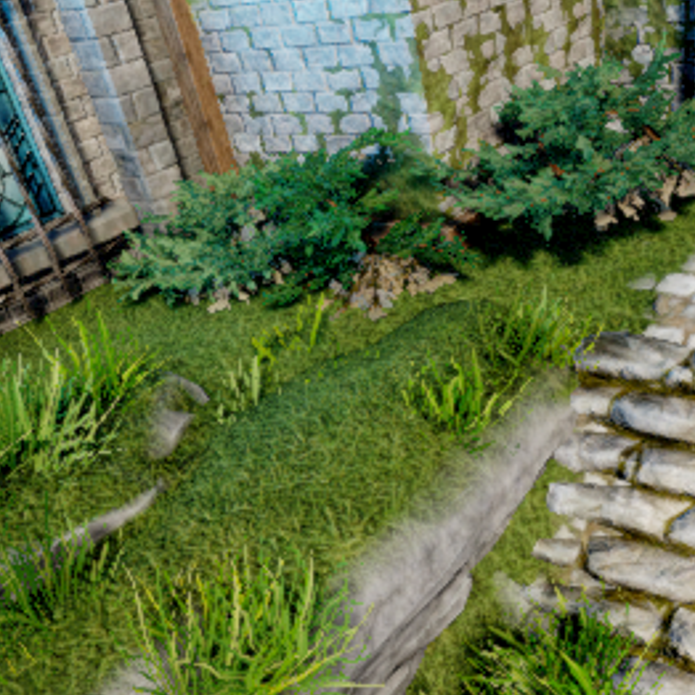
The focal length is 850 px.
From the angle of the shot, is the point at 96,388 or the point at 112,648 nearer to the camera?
the point at 112,648

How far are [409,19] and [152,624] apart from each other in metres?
5.13

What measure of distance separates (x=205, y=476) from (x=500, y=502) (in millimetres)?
1893

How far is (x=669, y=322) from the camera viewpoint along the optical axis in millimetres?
6440

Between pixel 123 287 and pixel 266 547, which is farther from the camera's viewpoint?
pixel 123 287

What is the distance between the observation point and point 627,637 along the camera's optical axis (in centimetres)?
477

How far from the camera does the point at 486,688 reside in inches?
207

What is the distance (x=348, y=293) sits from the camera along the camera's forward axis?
759 cm

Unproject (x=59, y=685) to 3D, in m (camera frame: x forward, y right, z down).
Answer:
(4.05, -1.36, 1.64)

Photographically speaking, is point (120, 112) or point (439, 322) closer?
point (439, 322)

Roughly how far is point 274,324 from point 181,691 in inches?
153

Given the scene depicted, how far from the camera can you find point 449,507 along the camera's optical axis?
505cm

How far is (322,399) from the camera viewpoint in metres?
5.96

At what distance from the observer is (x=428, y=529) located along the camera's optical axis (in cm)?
487

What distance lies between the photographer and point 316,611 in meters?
4.45

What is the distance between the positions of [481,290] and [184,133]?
3792 millimetres

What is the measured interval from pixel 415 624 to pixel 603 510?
1579 mm

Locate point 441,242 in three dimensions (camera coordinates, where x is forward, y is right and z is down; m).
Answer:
(7.77, 0.89, -0.90)

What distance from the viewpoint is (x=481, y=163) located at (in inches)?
306

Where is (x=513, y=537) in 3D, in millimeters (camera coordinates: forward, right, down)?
(5829, 1194, 1368)

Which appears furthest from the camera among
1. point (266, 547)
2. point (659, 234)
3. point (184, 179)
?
point (184, 179)

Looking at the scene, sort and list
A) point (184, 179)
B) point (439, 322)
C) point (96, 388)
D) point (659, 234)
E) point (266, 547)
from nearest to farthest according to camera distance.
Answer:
point (266, 547) → point (96, 388) → point (439, 322) → point (659, 234) → point (184, 179)

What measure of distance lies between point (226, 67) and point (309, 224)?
2.68 m
